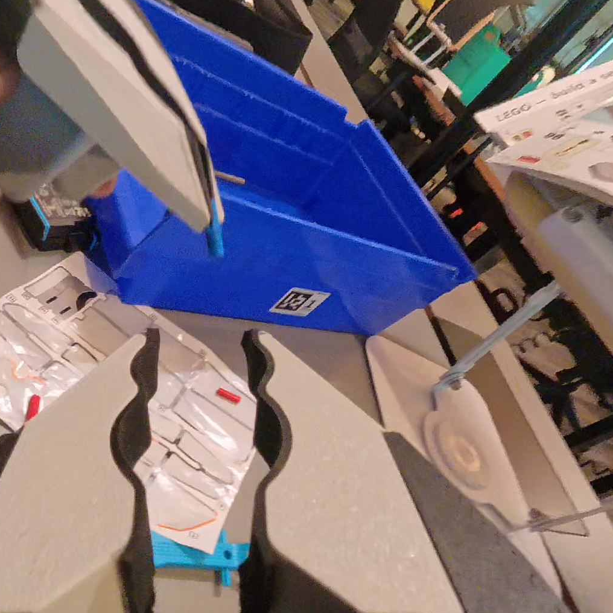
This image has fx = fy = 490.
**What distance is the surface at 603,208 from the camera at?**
About 15.3 inches

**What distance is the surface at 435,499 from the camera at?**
About 3.2 inches

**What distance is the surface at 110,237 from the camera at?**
About 11.2 inches

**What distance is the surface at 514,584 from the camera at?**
About 2.7 inches

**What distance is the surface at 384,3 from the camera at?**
About 102.3 inches

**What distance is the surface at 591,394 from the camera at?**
About 124.3 inches

